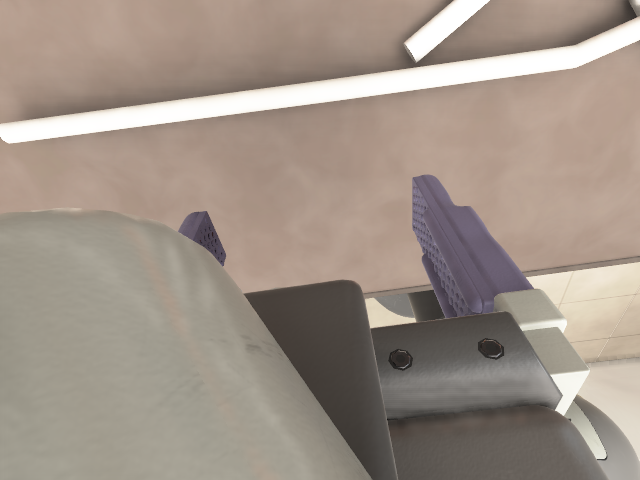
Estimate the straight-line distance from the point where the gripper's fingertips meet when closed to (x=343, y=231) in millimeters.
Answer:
166

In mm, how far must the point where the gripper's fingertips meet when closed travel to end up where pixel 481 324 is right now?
100

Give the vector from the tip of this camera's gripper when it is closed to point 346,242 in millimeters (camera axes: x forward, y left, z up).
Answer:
(172, -30, -13)

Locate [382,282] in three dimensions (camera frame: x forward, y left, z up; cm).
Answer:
(36.5, -6.9, -4.7)

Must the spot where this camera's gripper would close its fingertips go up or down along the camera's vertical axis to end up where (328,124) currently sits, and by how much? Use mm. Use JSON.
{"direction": "up", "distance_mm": 81}

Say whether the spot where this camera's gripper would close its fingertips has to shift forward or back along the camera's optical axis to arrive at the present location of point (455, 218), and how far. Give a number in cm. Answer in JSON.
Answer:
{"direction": "back", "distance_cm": 4.3}

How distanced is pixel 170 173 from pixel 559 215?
1.189ft

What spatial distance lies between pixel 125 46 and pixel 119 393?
277mm

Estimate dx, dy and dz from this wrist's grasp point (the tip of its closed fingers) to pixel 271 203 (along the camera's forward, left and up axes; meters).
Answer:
(0.142, 0.041, 0.023)

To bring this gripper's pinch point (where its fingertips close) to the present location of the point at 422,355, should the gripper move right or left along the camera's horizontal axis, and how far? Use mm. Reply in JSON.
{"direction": "right", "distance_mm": 24}

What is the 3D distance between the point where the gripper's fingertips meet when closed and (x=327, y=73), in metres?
0.136

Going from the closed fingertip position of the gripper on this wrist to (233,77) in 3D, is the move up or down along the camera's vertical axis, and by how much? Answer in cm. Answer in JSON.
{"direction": "up", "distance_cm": 10.7}

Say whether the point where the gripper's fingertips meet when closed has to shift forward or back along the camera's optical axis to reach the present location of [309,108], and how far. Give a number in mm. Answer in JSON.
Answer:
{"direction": "forward", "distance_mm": 93}

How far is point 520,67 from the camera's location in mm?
212

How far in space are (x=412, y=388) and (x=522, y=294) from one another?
1.71 inches

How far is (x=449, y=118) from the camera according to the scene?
0.847 feet

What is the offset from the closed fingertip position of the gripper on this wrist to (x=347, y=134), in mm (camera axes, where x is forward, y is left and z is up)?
(106, -26, 75)

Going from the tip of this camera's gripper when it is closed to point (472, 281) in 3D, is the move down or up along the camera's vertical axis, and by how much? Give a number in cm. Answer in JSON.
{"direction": "down", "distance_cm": 2.2}

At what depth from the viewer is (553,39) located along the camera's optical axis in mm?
228

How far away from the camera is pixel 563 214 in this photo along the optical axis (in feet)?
1.037
